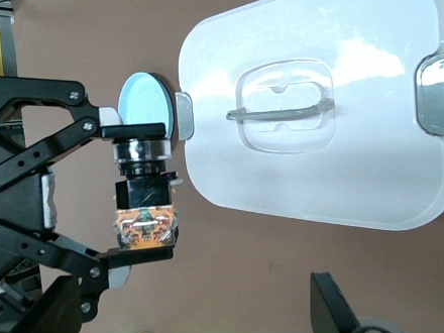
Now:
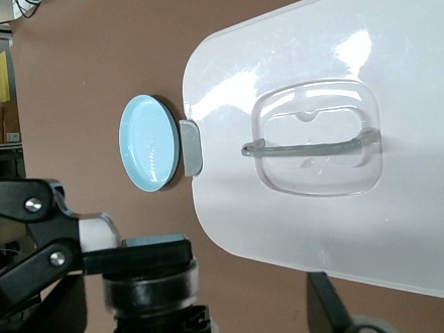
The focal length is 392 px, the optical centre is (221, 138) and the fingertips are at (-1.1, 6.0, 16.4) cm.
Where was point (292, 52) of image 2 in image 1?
[269, 37]
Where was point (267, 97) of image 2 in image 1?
[249, 73]
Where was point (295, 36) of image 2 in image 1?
[271, 24]
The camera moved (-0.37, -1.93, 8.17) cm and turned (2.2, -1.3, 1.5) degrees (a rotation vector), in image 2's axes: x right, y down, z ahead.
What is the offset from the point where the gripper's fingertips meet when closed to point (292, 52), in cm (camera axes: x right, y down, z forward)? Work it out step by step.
Match in image 1: (269, 37)
Lens distortion: small
Without the rotation = (269, 37) rotated by (-2.2, 1.3, -1.5) degrees = (275, 51)
Parallax in x = 275 − 292 = -17 px
Pixels from centre = 275 − 221 = 54 px
Depth = (focal length × move right − pixels from centre × move ahead) / parallax = (392 × (-0.37) − 54 × 8.17) / (-17) = (-145.04 − 441.18) / (-17) = -586.22 / (-17) = 34.5 cm
Right of the camera = (x − centre x) × depth / focal length = (292 − 221) × 34.5 / 392 = 6.2 cm
Down from the camera = (y − centre y) × depth / focal length = (52 − 138) × 34.5 / 392 = -7.6 cm
Offset = (right, down, depth) − fingertips = (6.2, -7.6, 34.5) − (-1.1, 6.0, 16.4) = (7.3, -13.6, 18.1) cm
Would closing now pinch that exact spot? no
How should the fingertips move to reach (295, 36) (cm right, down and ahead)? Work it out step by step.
Match in image 1: (271, 24)
Lens distortion: small
Without the rotation = (271, 24) rotated by (-2.2, 1.3, -1.5) degrees = (277, 38)
Parallax in x = 277 − 295 = -18 px
Pixels from centre = 277 − 221 = 56 px
Depth = (focal length × move right − pixels from centre × move ahead) / parallax = (392 × (-0.37) − 56 × 8.17) / (-18) = (-145.04 − 457.52) / (-18) = -602.56 / (-18) = 33.5 cm
Right of the camera = (x − centre x) × depth / focal length = (295 − 221) × 33.5 / 392 = 6.3 cm
Down from the camera = (y − centre y) × depth / focal length = (36 − 138) × 33.5 / 392 = -8.7 cm
Offset = (right, down, depth) − fingertips = (6.3, -8.7, 33.5) − (-1.1, 6.0, 16.4) = (7.4, -14.7, 17.1) cm
Would closing now pinch that exact spot? no
